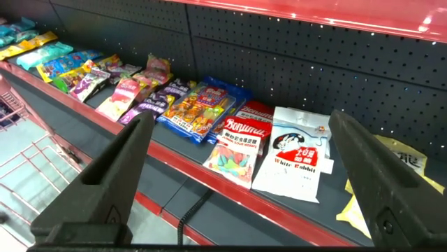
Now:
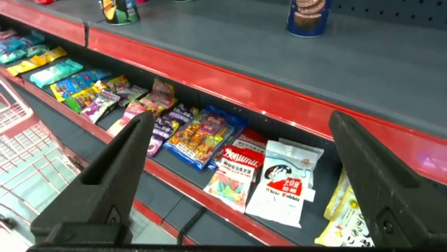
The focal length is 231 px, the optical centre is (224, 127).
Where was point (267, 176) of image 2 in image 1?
[276, 146]
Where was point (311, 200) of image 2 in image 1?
[329, 172]
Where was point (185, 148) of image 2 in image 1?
[181, 121]
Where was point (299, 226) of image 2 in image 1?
[317, 201]
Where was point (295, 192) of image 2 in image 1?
[310, 163]
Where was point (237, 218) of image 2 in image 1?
[242, 195]
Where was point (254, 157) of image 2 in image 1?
[260, 126]
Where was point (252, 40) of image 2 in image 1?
out of view
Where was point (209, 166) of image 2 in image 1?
[208, 141]
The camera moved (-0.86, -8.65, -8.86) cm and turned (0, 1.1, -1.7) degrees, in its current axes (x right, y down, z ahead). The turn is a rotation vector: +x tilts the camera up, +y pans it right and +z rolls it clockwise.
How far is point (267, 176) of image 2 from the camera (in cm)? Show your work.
Same point in image 1: (276, 146)
Lens distortion: small
Corrected for the turn = (276, 146) rotated by (0, -1.1, 1.7) degrees = (271, 147)
Disparity in y = 147 - 176 = -29 px
Pixels from centre = 147 - 127 = 20 px
Depth = (focal length * move down - pixels from centre * move ahead) / disparity = (231 * (-8.65) - 20 * (-8.86)) / (-29) = (-1998.15 - (-177.2)) / (-29) = -1820.95 / (-29) = 62.8 cm
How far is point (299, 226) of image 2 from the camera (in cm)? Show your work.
Same point in image 1: (317, 201)
Lens distortion: small
Corrected for the turn = (317, 201) rotated by (0, -1.1, 1.7) degrees = (310, 203)
Disparity in y = 203 - 226 = -23 px
Pixels from centre = 203 - 127 = 76 px
Depth = (focal length * move down - pixels from centre * move ahead) / disparity = (231 * (-8.65) - 76 * (-8.86)) / (-23) = (-1998.15 - (-673.36)) / (-23) = -1324.79 / (-23) = 57.6 cm
